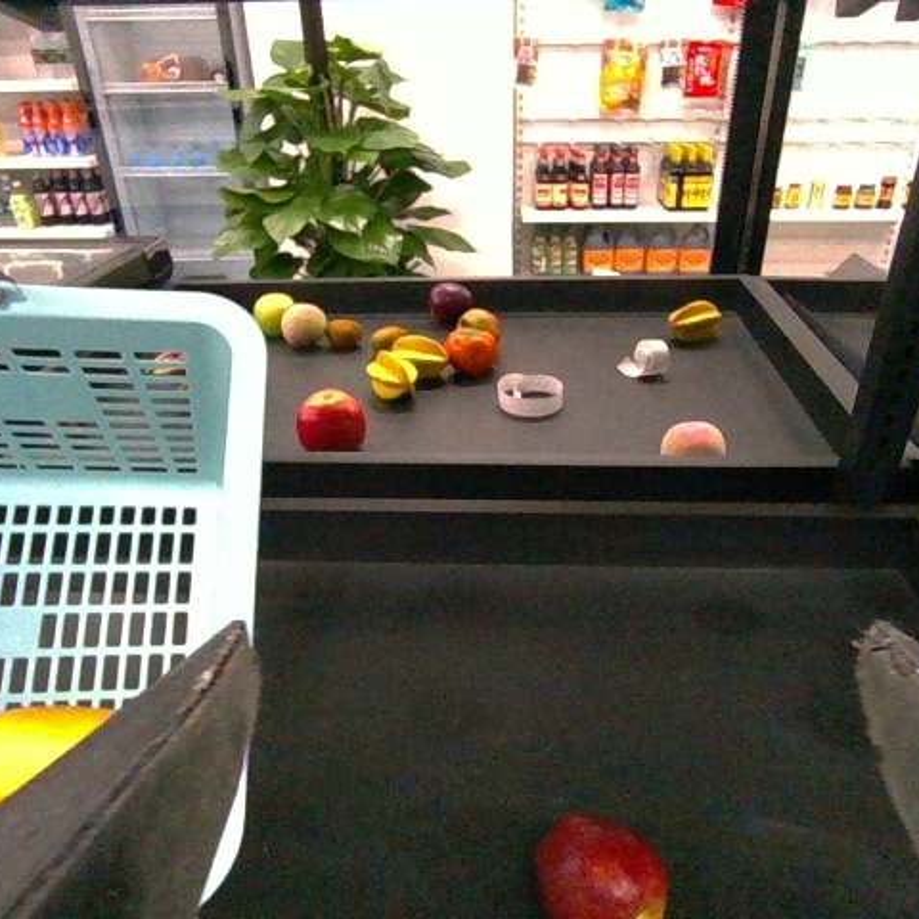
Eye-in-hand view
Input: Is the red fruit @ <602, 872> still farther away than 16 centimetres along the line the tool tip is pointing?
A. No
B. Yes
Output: B. Yes
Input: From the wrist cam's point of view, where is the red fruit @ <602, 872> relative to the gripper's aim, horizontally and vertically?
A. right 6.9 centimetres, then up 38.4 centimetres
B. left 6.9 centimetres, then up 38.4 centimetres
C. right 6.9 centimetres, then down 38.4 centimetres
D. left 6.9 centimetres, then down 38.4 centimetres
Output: C. right 6.9 centimetres, then down 38.4 centimetres
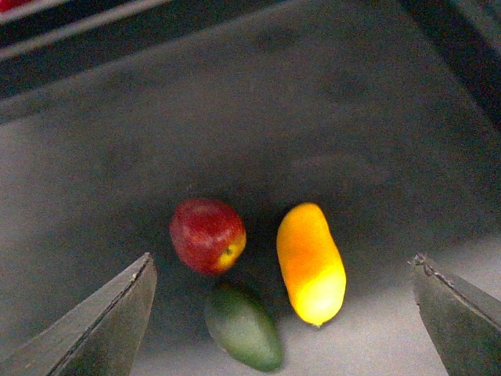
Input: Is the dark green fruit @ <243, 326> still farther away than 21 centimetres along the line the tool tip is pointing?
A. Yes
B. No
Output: B. No
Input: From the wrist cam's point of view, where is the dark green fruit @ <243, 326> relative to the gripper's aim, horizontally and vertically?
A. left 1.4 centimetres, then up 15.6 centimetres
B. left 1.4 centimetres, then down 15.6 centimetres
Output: B. left 1.4 centimetres, then down 15.6 centimetres
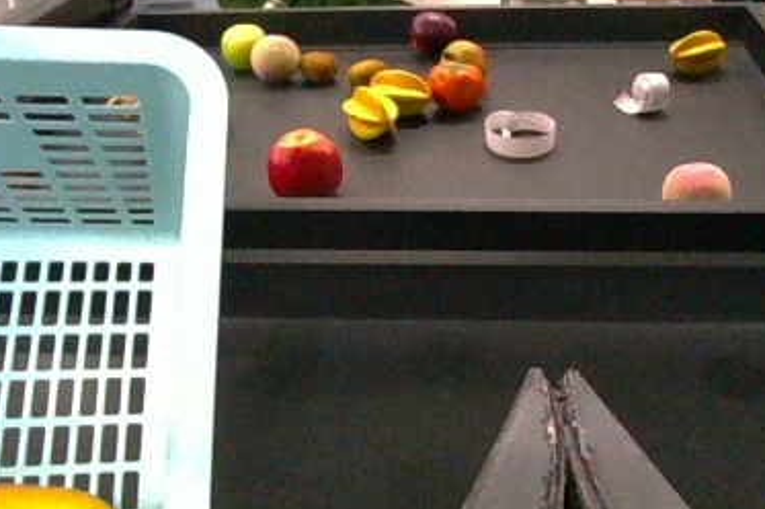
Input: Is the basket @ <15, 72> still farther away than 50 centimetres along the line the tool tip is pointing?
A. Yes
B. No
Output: B. No
